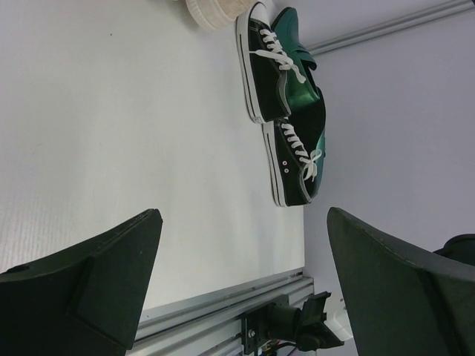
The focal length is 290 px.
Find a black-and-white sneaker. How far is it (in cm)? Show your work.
Location: (266, 63)
Edge pixels: (241, 65), (289, 58)
Size in pixels = sqrt((289 - 241)^2 + (65 - 58)^2) = 49 px
Actual size: about 9.8 cm
Distance = focal length * actual size / size in pixels = 290 * 9.8 / 49 = 58.0 cm
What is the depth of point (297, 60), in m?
0.677
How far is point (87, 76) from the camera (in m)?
0.298
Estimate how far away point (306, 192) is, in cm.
65.7
